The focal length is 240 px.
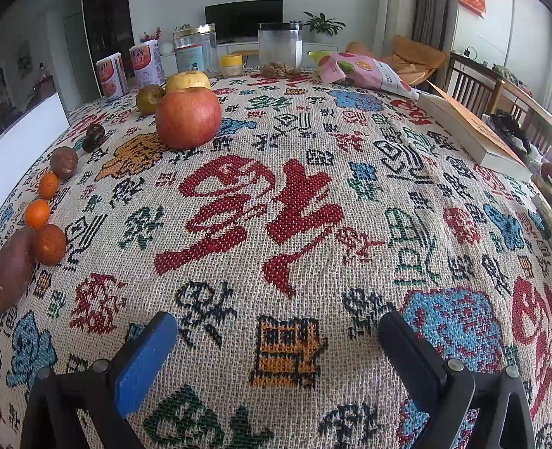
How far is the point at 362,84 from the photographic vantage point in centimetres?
35.3

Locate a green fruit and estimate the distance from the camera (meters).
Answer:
(149, 99), 0.273 meters

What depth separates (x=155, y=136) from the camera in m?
0.241

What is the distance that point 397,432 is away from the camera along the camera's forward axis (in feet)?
0.212

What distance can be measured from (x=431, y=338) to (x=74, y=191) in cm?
32.0

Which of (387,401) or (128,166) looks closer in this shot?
(387,401)

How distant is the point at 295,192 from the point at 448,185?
0.473 ft

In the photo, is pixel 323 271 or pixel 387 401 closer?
pixel 387 401

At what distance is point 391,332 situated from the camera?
85 millimetres

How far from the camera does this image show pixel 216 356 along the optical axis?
9.4cm

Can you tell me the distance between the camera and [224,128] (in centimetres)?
23.8

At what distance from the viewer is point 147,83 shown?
1.283 ft

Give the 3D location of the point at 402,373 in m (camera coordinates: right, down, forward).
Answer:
(0.050, 0.057, 0.070)

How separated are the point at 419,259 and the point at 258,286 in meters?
0.098

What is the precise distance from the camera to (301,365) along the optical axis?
9.1 cm

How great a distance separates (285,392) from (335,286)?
0.058 meters

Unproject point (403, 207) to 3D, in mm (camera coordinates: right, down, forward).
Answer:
(93, -14, 157)

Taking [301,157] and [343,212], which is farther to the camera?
[301,157]
